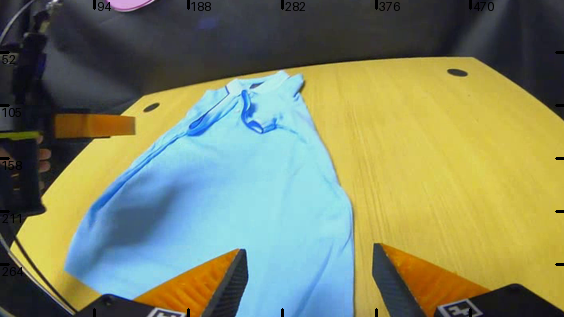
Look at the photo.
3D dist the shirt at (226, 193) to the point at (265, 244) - 10 cm
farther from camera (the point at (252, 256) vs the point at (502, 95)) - The point at (502, 95)
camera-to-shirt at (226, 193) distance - 32 cm
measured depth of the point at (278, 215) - 28 cm
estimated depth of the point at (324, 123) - 40 cm
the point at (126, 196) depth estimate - 35 cm
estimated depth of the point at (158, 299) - 9 cm
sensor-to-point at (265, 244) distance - 25 cm
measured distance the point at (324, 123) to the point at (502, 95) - 39 cm
